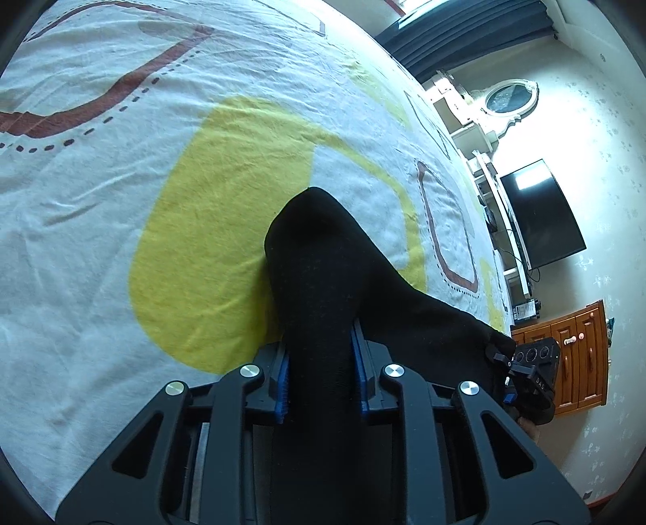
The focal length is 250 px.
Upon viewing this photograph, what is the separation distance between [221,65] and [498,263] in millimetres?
1007

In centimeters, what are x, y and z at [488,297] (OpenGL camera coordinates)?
(39.3, -8.6, -48.9)

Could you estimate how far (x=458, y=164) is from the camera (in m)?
0.826

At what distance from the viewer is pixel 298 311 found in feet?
0.328

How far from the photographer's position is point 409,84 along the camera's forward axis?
878mm

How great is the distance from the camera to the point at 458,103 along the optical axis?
6.149ft

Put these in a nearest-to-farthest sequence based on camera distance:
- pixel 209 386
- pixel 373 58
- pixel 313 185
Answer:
1. pixel 209 386
2. pixel 313 185
3. pixel 373 58

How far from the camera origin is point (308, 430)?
0.082m

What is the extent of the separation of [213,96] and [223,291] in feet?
0.469

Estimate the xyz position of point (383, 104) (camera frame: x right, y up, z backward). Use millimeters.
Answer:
(119, 305, -407)

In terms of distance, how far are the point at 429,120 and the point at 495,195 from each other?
1.261m

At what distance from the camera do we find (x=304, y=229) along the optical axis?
11.3 centimetres

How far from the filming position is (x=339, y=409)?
8.6 cm

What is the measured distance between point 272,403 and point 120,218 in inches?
3.99

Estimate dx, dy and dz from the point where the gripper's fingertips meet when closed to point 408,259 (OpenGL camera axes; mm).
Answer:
(89, 36, -117)

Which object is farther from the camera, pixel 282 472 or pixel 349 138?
pixel 349 138

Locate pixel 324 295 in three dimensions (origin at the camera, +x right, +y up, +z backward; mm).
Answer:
(1, -14, -102)

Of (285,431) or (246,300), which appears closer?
(285,431)

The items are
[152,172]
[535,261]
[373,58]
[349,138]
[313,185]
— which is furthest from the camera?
[535,261]

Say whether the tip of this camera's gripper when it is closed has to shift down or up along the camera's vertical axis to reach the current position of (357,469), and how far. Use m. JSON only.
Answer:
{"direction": "down", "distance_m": 0.054}

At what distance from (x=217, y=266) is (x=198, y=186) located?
4.6 cm

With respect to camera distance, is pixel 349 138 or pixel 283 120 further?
pixel 349 138

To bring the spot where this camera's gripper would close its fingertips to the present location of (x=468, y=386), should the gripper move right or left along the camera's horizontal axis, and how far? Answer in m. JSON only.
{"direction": "right", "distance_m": 0.048}

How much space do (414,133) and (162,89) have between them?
20.18 inches

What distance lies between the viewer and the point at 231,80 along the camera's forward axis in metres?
0.158

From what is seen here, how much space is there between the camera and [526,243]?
1.391 metres

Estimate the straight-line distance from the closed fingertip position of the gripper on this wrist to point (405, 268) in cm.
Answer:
13.7
